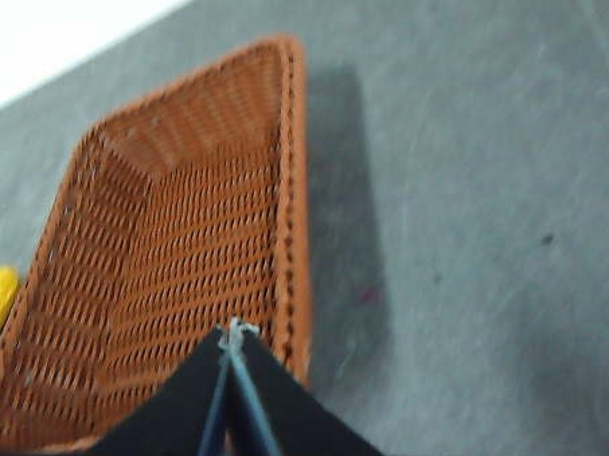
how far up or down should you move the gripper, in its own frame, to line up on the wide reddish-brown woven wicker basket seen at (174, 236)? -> The up/down offset of the wide reddish-brown woven wicker basket seen at (174, 236) from the tool axis, in the gripper frame, is 0.089 meters down.
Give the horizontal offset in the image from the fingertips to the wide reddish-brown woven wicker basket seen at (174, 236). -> 0.043 meters left to line up with the wide reddish-brown woven wicker basket seen at (174, 236).
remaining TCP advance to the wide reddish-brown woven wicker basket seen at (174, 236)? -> Around 0.276 meters to go.
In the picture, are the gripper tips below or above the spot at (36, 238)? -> In the picture, the gripper tips are below the spot at (36, 238).
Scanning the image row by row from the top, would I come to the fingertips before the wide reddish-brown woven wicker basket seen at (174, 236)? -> No.
